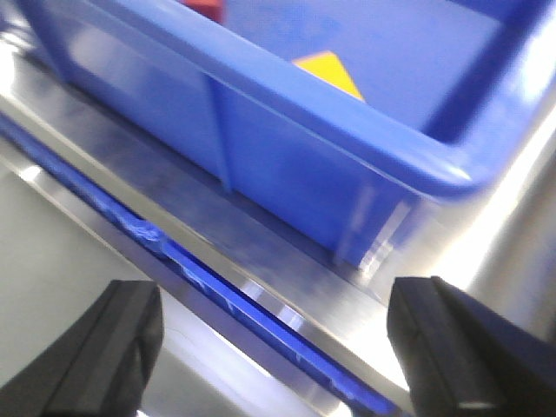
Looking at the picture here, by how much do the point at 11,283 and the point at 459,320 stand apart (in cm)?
112.2

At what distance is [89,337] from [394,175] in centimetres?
12.6

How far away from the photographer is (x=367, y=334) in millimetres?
278

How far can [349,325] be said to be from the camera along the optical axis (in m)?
0.28

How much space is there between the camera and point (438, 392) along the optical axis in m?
0.10

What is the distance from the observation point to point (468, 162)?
172 millimetres

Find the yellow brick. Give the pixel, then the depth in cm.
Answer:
(327, 72), 35.9 cm

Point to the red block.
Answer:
[204,6]

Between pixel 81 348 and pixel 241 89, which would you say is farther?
pixel 241 89

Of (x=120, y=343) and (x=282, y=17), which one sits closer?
(x=120, y=343)

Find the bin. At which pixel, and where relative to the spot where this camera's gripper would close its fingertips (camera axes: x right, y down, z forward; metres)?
[287, 95], offset (0.002, -0.072, 0.056)

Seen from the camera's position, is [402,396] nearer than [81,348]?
No

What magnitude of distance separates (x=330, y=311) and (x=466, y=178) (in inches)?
5.88

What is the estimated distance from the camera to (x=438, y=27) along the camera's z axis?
0.44 meters

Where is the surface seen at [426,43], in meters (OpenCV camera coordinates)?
(0.141, -0.152, 0.427)

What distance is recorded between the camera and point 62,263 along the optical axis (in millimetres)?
1017

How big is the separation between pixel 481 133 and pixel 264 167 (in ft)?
0.43

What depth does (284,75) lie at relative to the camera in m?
0.18

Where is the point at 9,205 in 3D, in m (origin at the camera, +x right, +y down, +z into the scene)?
(-0.662, 0.018, 1.050)

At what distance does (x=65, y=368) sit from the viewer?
77 millimetres

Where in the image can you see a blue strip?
[240,300]
